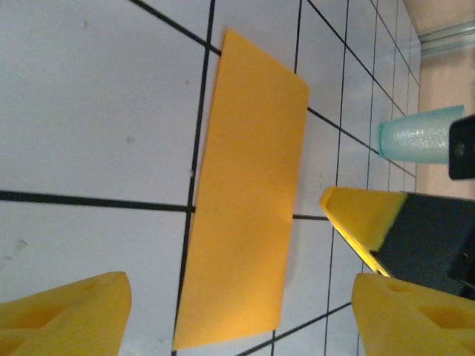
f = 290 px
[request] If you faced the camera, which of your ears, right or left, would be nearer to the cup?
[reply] left
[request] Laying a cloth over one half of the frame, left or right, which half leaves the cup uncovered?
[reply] left
